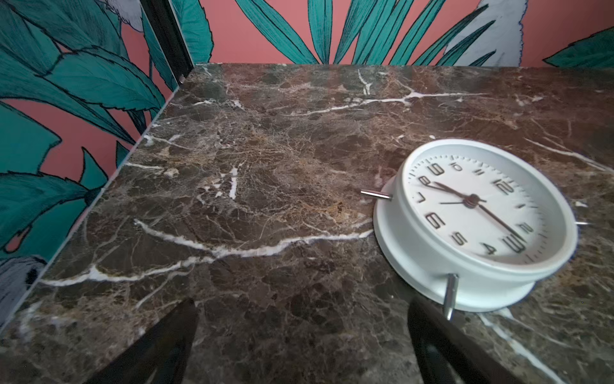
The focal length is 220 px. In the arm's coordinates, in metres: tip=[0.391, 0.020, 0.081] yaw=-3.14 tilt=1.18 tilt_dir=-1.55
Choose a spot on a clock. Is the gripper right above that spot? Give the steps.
Clock: at (478, 213)
Where the gripper would land: (301, 335)
Gap right in the picture ≈ 0.122 m
Gap up in the picture ≈ 0.059 m
Picture right, in the arm's axes = (cos(yaw), sin(yaw)) = (cos(-3.14), sin(-3.14)) = (-1.000, -0.002)
Picture up, in the arm's axes = (-sin(yaw), cos(yaw)) = (0.002, -1.000)
Move = gap right · picture right + gap up · picture up = 0.122 · (-1.000, -0.002) + 0.059 · (0.002, -1.000) = (-0.122, -0.059) m
New position = tip + move = (0.391, 0.020) + (-0.122, -0.059) = (0.269, -0.039) m
Distance to move = √((-0.122)² + (-0.059)²) = 0.136 m
Lined up (within 0.02 m)? 0.136 ≥ 0.02, so no
